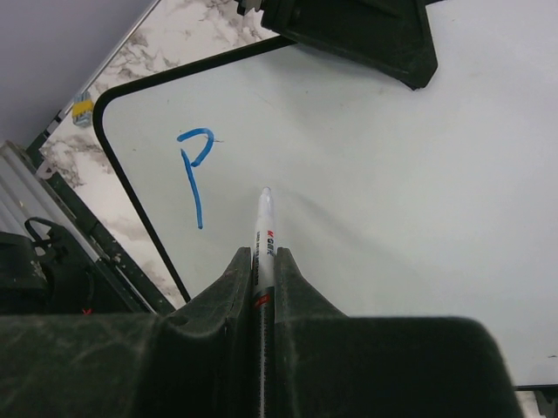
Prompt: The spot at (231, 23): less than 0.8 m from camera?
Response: yes

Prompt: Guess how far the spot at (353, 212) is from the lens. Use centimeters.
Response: about 21.3 cm

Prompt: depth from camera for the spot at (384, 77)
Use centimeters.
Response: about 17.2 cm

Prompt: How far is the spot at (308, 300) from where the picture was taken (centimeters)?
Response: about 9.1 cm

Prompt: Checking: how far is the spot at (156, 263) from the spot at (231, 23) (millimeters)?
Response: about 339 mm

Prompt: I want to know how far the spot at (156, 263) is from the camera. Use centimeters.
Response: about 41.8 cm

